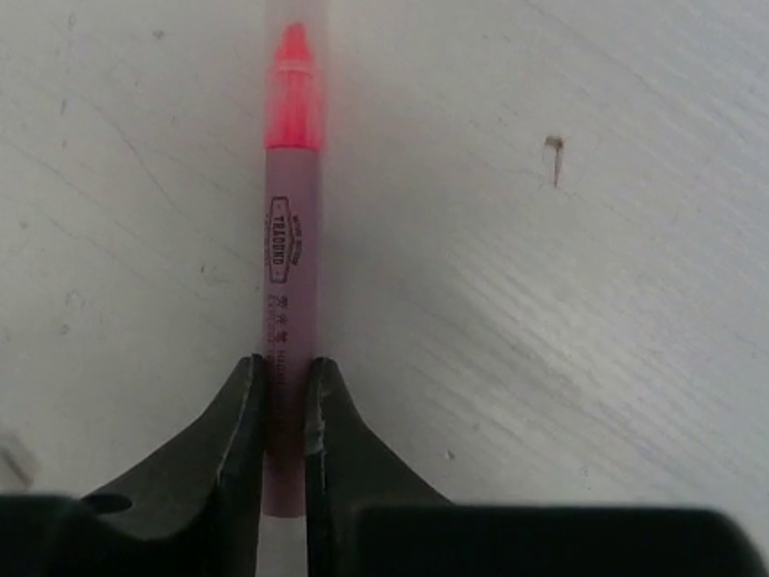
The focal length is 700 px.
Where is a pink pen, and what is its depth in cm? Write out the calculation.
Pixel: (293, 18)
Opposite edges: (267, 234), (319, 235)
Apparent size = sqrt((319 - 267)^2 + (235 - 234)^2) = 52 px
Real size ≈ 1.1 cm
Distance = focal length * real size / apparent size = 700 * 1.1 / 52 = 14.8 cm
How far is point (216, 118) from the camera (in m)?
0.152
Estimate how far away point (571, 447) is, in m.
0.147
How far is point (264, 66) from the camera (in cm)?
15.1
